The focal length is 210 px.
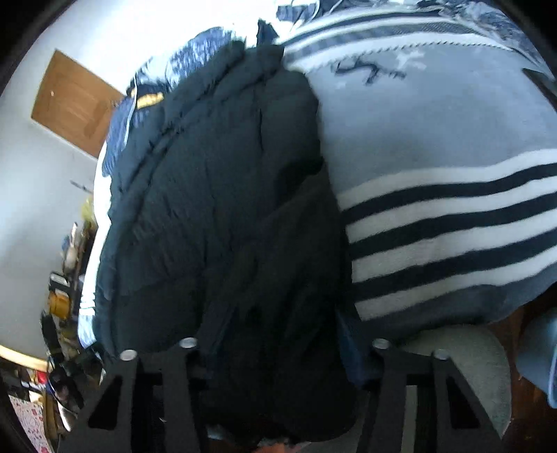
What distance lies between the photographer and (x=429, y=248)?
0.103 m

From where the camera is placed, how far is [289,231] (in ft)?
0.460

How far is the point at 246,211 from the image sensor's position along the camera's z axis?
6.72 inches

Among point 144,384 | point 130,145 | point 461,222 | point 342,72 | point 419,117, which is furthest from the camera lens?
point 130,145

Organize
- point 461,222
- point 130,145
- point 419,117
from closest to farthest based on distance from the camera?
point 461,222
point 419,117
point 130,145

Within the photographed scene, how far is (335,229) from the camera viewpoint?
137mm

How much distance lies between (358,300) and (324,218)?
5.7cm

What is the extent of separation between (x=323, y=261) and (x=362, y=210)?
0.042m

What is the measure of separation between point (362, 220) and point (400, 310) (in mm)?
61

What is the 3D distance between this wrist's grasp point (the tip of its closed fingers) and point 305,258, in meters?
0.032

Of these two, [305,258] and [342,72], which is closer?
[305,258]

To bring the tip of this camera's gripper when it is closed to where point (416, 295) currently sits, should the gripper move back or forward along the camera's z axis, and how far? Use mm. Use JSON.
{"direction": "back", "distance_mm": 27}

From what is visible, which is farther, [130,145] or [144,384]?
[130,145]

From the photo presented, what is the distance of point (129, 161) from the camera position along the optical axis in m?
0.319

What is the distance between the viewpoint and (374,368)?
0.066m

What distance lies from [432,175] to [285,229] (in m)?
0.109

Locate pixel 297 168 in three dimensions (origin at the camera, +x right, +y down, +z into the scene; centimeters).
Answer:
(1.1, -6.2, 16.3)

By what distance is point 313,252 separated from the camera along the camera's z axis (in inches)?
5.21

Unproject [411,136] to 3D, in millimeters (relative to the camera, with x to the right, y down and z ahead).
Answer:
(98, -83, 126)

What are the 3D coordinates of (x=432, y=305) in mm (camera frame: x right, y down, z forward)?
(85, 34, 96)

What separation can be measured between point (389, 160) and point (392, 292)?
90 mm

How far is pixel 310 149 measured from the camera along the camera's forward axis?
0.167m

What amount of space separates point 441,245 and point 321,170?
10.3 cm

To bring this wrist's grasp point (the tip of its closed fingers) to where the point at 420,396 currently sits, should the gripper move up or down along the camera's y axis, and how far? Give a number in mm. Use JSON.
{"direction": "down", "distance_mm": 23}

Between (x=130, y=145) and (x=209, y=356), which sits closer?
(x=209, y=356)

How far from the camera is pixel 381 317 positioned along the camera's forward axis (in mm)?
109

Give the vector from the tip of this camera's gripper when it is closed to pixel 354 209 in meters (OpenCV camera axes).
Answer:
(0.046, -0.060, 0.005)
